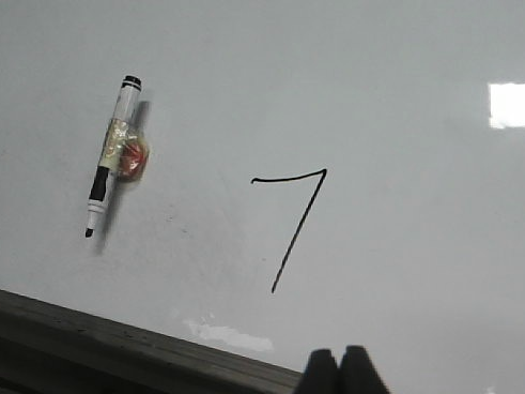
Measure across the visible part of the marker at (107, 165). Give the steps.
Physical size ≈ 13.8 cm
Edges: (89, 236), (132, 76)
Size in the image = √((132 − 89)² + (236 − 76)²) = 166 px
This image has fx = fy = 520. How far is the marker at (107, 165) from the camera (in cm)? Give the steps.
Distance from the camera = focal length × physical size ÷ size in the image = 520 × 13.8 ÷ 166 = 43.2 cm
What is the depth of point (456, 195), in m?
0.333
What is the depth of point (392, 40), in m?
0.380
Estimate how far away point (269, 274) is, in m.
0.372
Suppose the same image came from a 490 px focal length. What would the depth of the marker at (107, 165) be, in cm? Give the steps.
Distance from the camera = focal length × physical size ÷ size in the image = 490 × 13.8 ÷ 166 = 40.7 cm
